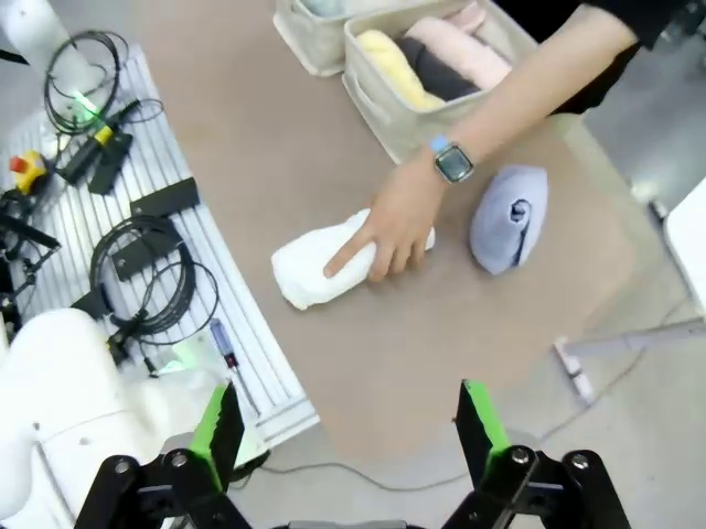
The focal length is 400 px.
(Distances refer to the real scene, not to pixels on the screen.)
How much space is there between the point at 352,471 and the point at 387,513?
0.200 meters

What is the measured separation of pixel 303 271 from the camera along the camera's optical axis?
1.611 feet

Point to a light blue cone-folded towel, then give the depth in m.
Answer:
[510,216], 0.399 m

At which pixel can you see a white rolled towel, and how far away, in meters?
(320,266), 0.496 meters

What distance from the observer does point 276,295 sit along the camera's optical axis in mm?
555

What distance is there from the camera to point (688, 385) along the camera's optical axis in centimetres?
143.5

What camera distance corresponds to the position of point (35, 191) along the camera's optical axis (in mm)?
711

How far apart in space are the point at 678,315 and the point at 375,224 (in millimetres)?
1881

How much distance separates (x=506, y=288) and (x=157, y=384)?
50.3 centimetres

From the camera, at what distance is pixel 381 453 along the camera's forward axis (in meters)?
0.507

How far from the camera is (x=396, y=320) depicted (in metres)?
0.552

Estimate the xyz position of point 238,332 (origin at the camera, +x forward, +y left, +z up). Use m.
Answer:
(0.680, 0.202, -0.104)

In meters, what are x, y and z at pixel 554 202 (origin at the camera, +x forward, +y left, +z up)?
(0.603, -0.333, 0.118)

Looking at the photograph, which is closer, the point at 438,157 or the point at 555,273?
the point at 438,157

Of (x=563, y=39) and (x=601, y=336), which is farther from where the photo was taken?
(x=601, y=336)

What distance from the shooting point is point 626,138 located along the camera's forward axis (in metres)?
1.701

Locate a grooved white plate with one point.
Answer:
[120, 209]

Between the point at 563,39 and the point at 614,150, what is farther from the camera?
the point at 614,150

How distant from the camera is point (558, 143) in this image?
633 millimetres

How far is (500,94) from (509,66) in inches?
6.81
